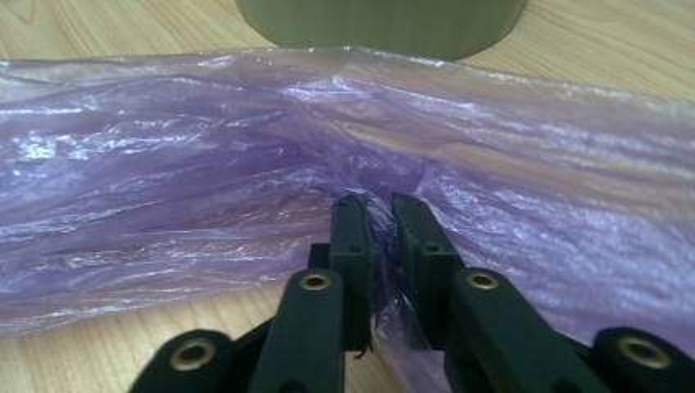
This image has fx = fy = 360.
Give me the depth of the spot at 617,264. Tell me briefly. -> Somewhere near 3.6 inches.
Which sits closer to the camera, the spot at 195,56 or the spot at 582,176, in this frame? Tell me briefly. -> Should be the spot at 582,176.
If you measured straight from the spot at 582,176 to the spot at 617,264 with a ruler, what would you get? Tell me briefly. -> About 1.3 inches apart.
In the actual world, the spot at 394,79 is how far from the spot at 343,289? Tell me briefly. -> Just about 4.4 inches.
